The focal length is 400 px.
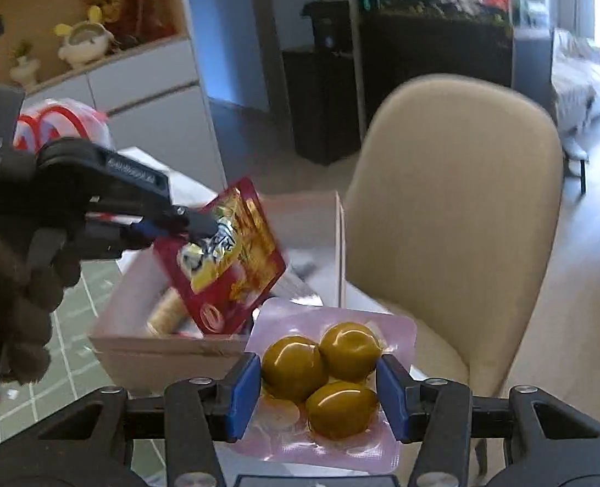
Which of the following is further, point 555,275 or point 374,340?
point 555,275

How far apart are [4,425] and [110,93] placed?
133.2 centimetres

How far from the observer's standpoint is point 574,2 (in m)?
3.007

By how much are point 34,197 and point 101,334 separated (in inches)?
6.84

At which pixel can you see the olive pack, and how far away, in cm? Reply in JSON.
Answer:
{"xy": [339, 378], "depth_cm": 13.1}

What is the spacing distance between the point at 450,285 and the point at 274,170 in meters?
1.929

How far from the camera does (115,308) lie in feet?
1.048

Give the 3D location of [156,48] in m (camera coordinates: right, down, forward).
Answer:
(-0.540, -0.735, 1.352)

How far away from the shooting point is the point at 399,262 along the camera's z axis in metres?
0.707

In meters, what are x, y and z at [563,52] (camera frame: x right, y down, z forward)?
(2.463, -1.860, 2.990)

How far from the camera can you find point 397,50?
1998mm

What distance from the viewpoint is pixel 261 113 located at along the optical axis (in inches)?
128.22

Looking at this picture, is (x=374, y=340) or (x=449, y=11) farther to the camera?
(x=449, y=11)

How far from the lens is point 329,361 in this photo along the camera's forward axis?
0.430 ft

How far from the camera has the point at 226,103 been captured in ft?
11.493

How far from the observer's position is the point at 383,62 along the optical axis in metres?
2.122

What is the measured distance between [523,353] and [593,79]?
8.741 ft

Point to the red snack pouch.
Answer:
(229, 263)

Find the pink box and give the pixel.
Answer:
(224,334)

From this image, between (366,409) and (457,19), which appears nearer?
(366,409)
